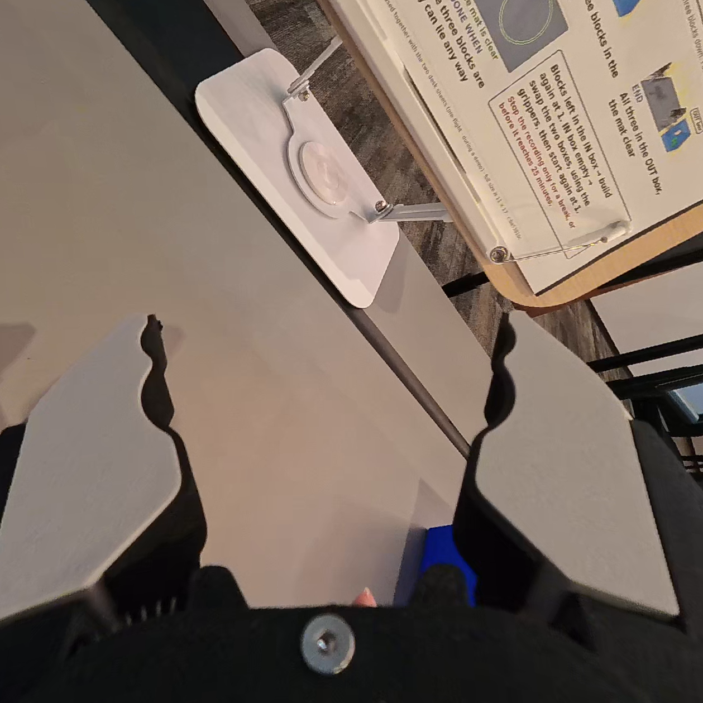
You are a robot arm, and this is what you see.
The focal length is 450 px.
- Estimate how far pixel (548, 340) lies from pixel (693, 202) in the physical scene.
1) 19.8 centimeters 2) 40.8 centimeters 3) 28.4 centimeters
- 3)
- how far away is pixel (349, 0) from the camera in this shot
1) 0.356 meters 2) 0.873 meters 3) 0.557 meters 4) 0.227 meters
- 4)
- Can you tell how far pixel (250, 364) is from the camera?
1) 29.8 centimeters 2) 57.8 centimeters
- 1)
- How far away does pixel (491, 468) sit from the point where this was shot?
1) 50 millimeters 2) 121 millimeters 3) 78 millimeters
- 3)
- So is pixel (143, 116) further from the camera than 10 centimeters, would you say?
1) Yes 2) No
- 1)
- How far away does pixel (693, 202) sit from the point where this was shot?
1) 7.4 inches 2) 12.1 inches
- 2)
